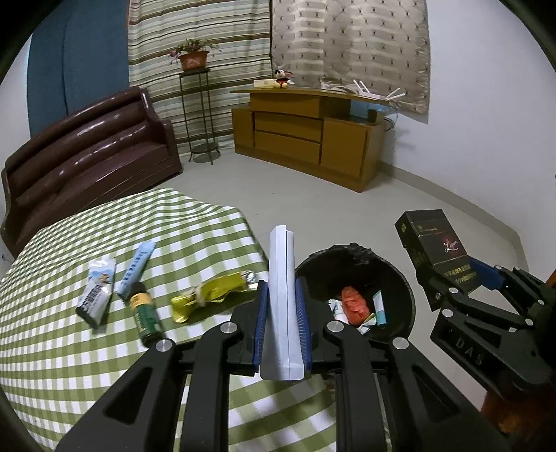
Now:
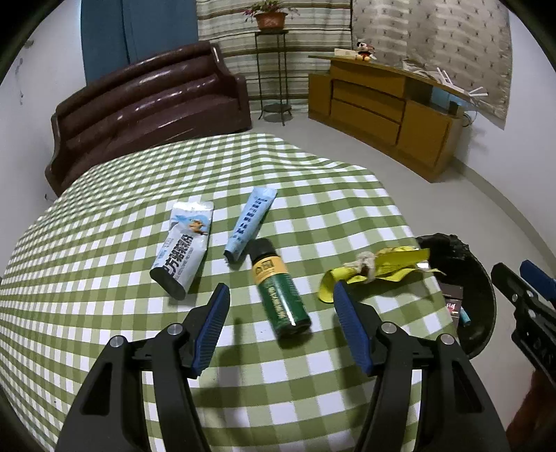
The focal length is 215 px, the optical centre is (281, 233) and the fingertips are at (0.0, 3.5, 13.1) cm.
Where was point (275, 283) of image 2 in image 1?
[138, 311]
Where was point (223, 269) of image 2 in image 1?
[120, 306]
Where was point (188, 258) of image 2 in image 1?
[97, 300]
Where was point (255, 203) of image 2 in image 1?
[138, 256]
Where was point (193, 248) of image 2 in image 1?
[101, 293]
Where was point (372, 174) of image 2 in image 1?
[238, 211]
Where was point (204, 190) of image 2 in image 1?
[112, 248]
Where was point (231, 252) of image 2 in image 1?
[121, 294]
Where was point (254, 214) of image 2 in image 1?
[136, 264]
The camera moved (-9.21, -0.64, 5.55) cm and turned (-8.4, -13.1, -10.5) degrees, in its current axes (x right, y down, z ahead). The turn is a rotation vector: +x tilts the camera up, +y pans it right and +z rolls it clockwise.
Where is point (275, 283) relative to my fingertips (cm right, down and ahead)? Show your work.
In image 1: (138, 311)
Lens distortion: too large to triangulate
Depth ≈ 12.4 cm
Right of the camera = (x - centre x) * depth / focal length = (275 - 281) * 12.4 / 215 = -0.3 cm
Down from the camera = (y - centre y) * depth / focal length = (283 - 233) * 12.4 / 215 = 2.9 cm
From the fingertips = (right, down, depth) - fingertips = (-0.3, 2.9, 12.4) - (0.0, 3.5, 13.1) = (-0.3, -0.6, -0.7) cm
Would closing now pinch that exact spot? yes
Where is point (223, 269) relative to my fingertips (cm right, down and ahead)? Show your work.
In image 1: (120, 306)
Lens distortion: too large to triangulate
Depth ≈ 15.8 cm
Right of the camera = (x - centre x) * depth / focal length = (223 - 281) * 15.8 / 215 = -4.3 cm
Down from the camera = (y - centre y) * depth / focal length = (269 - 233) * 15.8 / 215 = 2.6 cm
From the fingertips = (right, down, depth) - fingertips = (-4.3, 2.6, 15.8) - (0.0, 3.5, 13.1) = (-4.3, -0.9, 2.7) cm
Would closing now pinch that exact spot? no
